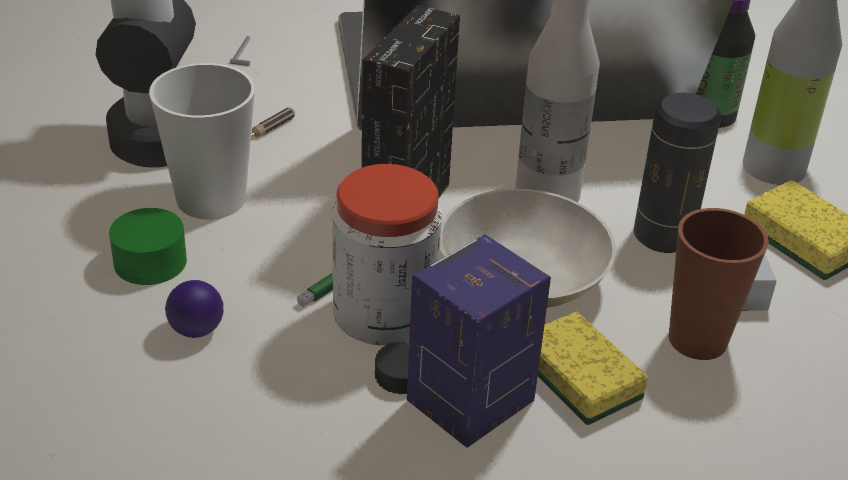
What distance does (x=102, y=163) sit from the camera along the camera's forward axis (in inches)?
45.03

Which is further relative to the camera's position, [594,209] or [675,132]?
[594,209]

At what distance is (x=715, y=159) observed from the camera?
1.190 metres

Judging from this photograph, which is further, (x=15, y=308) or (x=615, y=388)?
(x=15, y=308)

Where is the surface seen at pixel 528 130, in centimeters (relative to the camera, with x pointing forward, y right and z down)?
(107.6, 9.1, -9.5)

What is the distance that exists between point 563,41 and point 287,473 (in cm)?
41.8

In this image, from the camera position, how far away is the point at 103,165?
1.141 metres

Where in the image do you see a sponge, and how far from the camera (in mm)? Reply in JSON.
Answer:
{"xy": [803, 227], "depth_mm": 1064}

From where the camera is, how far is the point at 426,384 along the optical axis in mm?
890

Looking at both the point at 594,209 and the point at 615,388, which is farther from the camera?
the point at 594,209

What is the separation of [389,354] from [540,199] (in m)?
0.221

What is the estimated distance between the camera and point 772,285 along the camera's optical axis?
100.0cm

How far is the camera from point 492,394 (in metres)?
0.873

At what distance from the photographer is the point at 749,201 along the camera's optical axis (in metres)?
1.091

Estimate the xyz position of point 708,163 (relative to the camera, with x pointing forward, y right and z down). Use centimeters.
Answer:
(102.2, 23.4, -6.3)

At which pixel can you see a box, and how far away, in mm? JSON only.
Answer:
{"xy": [476, 338], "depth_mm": 820}

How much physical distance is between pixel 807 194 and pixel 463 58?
331 millimetres

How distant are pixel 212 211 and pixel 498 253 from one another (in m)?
0.318

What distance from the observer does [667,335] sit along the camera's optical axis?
0.989m
